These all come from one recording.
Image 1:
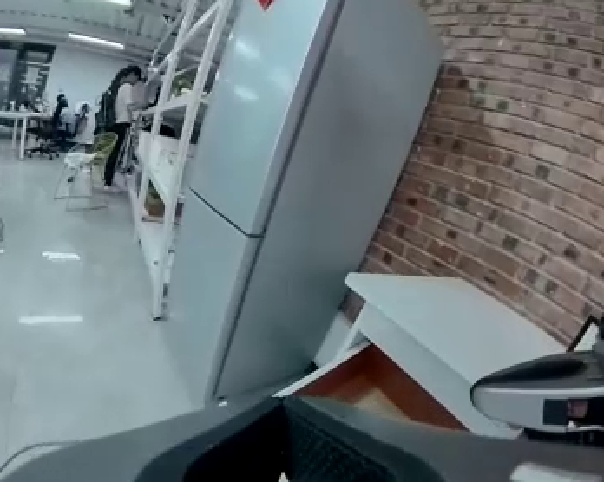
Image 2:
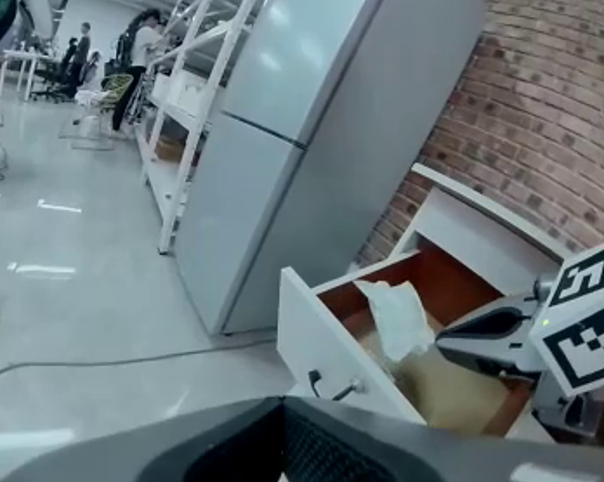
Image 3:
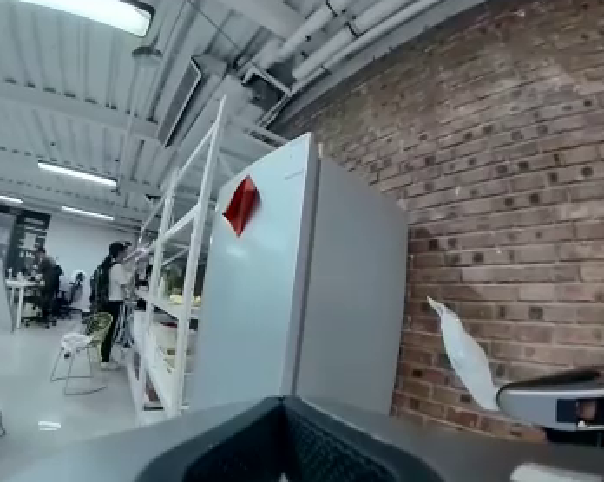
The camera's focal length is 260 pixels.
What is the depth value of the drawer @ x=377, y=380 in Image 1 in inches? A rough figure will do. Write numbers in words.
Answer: eighteen inches
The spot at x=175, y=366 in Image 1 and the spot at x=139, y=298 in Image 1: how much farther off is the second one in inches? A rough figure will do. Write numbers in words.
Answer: twelve inches
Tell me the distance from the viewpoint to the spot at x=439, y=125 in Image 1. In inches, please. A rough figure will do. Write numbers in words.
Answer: thirty-five inches
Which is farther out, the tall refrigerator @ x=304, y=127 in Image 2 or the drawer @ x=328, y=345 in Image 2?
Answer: the tall refrigerator
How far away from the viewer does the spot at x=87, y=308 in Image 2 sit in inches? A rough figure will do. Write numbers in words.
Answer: twenty-seven inches
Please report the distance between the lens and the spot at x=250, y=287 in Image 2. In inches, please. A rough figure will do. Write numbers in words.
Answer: thirty-one inches
